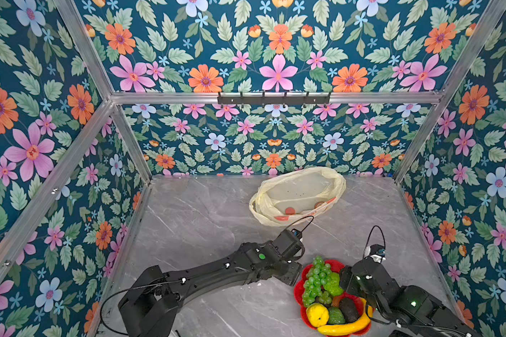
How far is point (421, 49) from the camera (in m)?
0.839
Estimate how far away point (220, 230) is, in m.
1.057
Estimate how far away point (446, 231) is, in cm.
96.8
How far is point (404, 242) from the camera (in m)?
1.015
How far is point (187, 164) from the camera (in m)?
1.214
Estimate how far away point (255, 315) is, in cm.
84.5
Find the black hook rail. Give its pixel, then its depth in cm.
(263, 99), 94.2 cm
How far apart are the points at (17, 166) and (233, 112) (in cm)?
66.9
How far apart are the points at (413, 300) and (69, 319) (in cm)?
92.4
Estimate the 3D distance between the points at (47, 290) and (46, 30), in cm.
69.2
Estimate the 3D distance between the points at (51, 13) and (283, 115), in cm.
74.6
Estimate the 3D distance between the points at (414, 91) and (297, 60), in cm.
44.7
